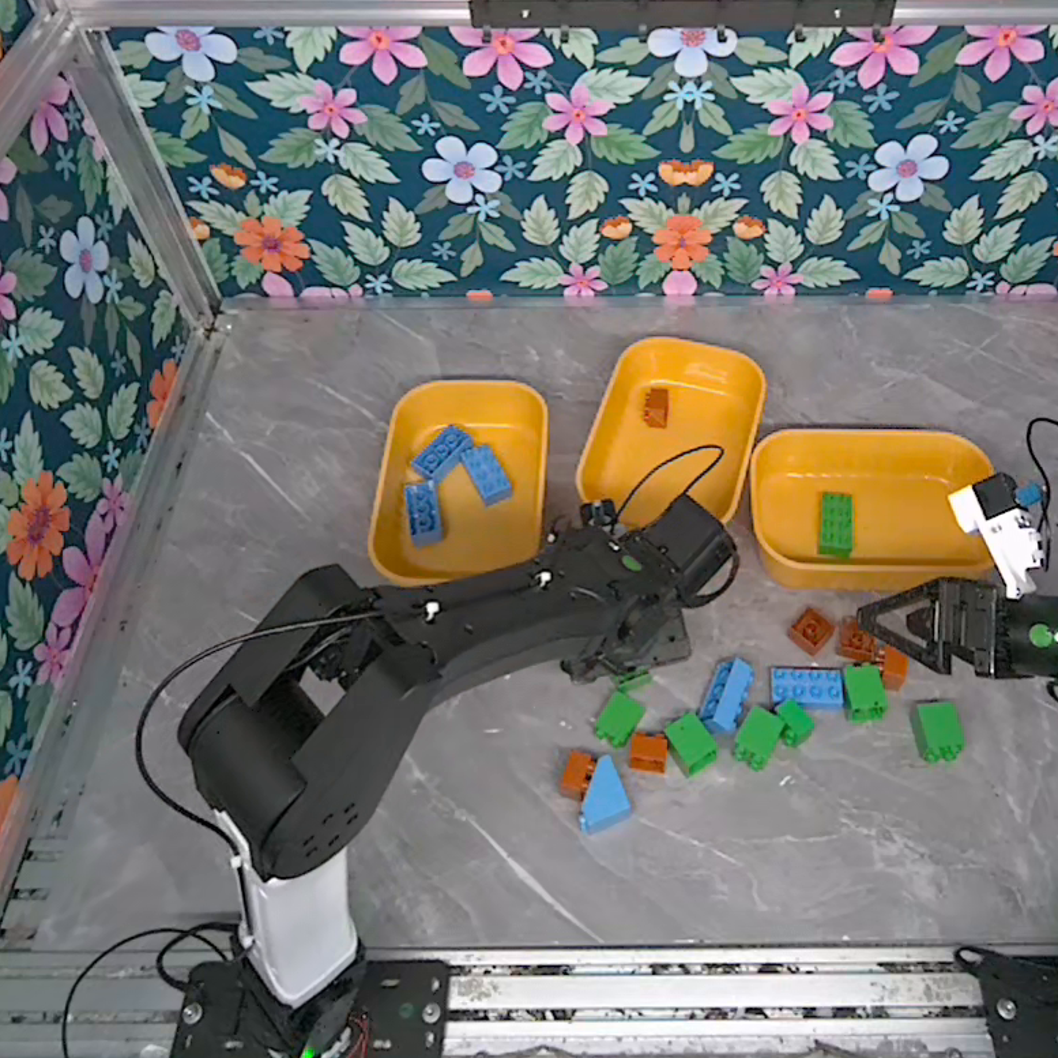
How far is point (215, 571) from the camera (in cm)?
99.9
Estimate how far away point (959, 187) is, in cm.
112.8
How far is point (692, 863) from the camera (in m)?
0.82
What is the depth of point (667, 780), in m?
0.87
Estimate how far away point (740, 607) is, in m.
0.97
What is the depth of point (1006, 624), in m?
0.70
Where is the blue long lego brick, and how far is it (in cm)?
(454, 441), 106.4 cm
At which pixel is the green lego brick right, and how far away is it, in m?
(940, 730), 0.891 m
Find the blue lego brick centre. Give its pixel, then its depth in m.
(727, 680), 0.894 m
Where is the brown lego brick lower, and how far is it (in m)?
(650, 750), 0.875 m
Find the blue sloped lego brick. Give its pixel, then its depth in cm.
(605, 805), 83.0 cm
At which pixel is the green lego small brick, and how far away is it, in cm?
(760, 731), 86.5 cm
